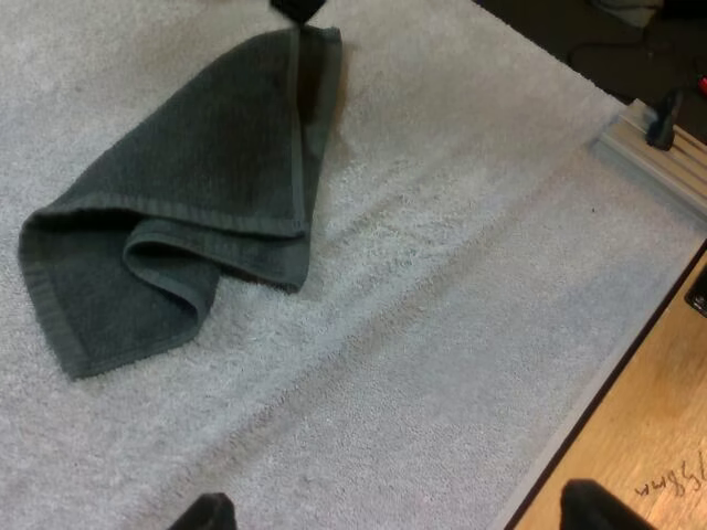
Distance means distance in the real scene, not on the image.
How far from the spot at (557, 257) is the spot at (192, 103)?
10.9 inches.
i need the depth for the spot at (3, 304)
14.6 inches.
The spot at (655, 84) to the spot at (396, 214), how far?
30.4 inches.
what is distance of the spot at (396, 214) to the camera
18.8 inches.
